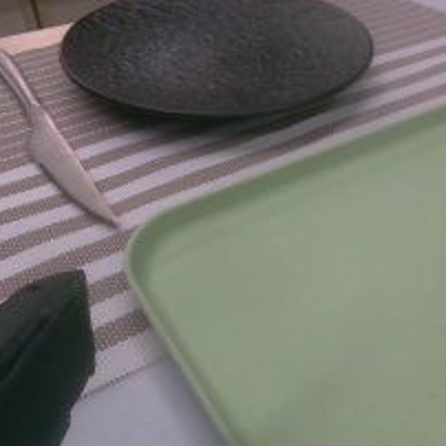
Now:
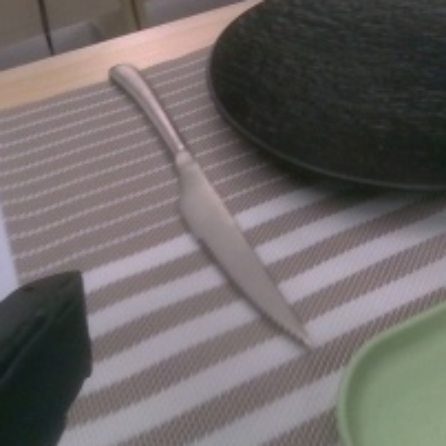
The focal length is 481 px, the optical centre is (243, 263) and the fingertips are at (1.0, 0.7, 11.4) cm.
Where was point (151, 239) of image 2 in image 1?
out of view
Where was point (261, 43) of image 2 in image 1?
[113, 30]
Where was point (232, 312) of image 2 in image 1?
[61, 211]
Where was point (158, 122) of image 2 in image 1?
[18, 87]
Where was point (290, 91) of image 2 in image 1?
[132, 62]
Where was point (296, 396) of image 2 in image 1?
[104, 261]
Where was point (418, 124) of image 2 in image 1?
[231, 77]
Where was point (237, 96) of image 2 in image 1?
[85, 64]
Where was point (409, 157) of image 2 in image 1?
[220, 98]
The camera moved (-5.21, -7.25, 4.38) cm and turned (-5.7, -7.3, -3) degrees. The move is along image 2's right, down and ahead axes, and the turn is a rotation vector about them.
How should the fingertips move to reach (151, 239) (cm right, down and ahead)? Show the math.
In image 1: out of view, so can't triangulate
Depth ≈ 22.1 cm
Right of the camera = (x − centre x) × depth / focal length = (151 − 243) × 22.1 / 481 = -4.2 cm
Down from the camera = (y − centre y) × depth / focal length = (239 − 263) × 22.1 / 481 = -1.1 cm
From the fingertips = (right, down, depth) − fingertips = (-4.2, -1.1, 22.1) − (1.0, 0.7, 11.4) = (-5.2, -1.8, 10.7) cm
Would closing now pinch that exact spot? no
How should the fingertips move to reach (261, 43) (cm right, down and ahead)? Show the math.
In image 1: (113, 30)
Lens distortion: small
With the camera's turn undone = (113, 30) rotated by (5.7, 7.3, 3) degrees = (185, -31)
Parallax in x = 185 − 261 = -76 px
Pixels from centre = 185 − 243 = -58 px
Depth = (focal length × move right − pixels from centre × move ahead) / parallax = (481 × (-5.21) − (-58) × 4.38) / (-76) = (-2506.01 − (-254.04)) / (-76) = -2251.97 / (-76) = 29.6 cm
Right of the camera = (x − centre x) × depth / focal length = (261 − 243) × 29.6 / 481 = 1.1 cm
Down from the camera = (y − centre y) × depth / focal length = (43 − 263) × 29.6 / 481 = -13.5 cm
From the fingertips = (right, down, depth) − fingertips = (1.1, -13.5, 29.6) − (1.0, 0.7, 11.4) = (0.1, -14.2, 18.2) cm
Would closing now pinch that exact spot? no
